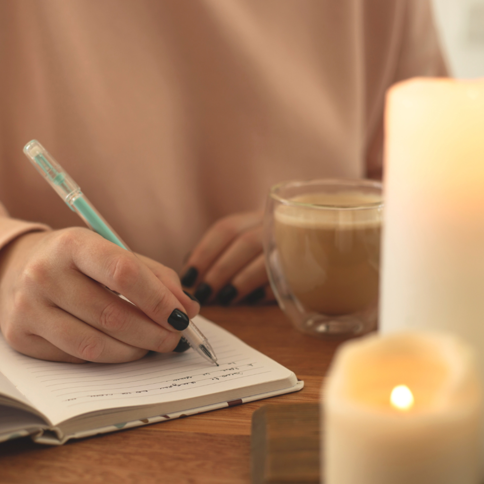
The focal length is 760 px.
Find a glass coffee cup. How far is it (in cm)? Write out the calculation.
Position in the image: (324, 253)
Opposite edges: (317, 180), (333, 334)
Apparent span = sqrt((333 - 317)^2 + (334 - 180)^2) = 155 px
Real span: about 8.5 cm
Distance = focal length * real span / apparent span = 760 * 8.5 / 155 = 41.7 cm
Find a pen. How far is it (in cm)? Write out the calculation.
Position in the image: (97, 222)
Opposite edges: (27, 143), (217, 364)
Apparent span = sqrt((217 - 27)^2 + (364 - 143)^2) = 291 px
Real span: about 15.5 cm
Distance = focal length * real span / apparent span = 760 * 15.5 / 291 = 40.5 cm
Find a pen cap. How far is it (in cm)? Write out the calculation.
Position in the image: (51, 170)
Opposite edges: (27, 142), (73, 196)
Apparent span = sqrt((73 - 27)^2 + (196 - 142)^2) = 71 px
Real span: about 3.8 cm
Distance = focal length * real span / apparent span = 760 * 3.8 / 71 = 40.7 cm
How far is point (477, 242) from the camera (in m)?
0.26
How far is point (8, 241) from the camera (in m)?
0.42
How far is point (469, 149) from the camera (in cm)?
25.8
